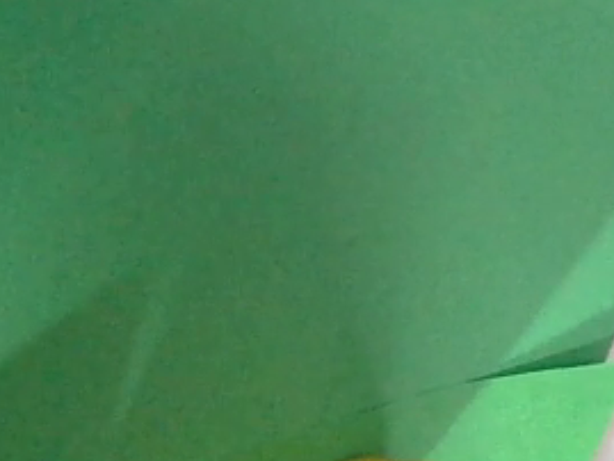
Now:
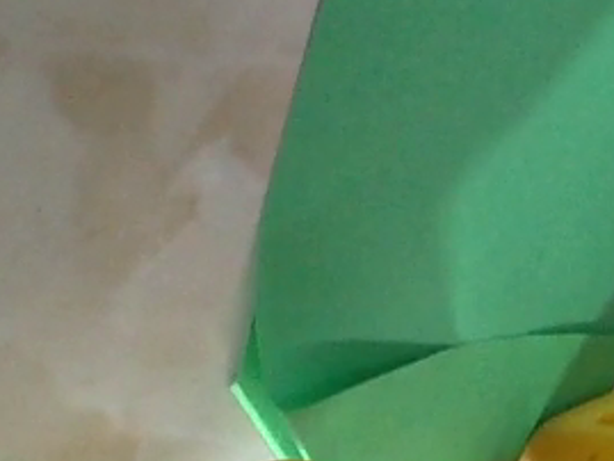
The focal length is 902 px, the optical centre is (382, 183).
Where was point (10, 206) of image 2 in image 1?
out of view
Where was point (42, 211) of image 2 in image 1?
out of view
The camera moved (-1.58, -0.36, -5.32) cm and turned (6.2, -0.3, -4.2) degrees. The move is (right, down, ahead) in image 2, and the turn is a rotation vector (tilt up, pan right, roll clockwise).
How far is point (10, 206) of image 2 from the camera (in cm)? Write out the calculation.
Same point in image 1: out of view, so can't triangulate
Estimated depth ≈ 7.2 cm
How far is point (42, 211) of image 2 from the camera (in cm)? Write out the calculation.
Same point in image 1: out of view, so can't triangulate
Estimated depth ≈ 7.4 cm
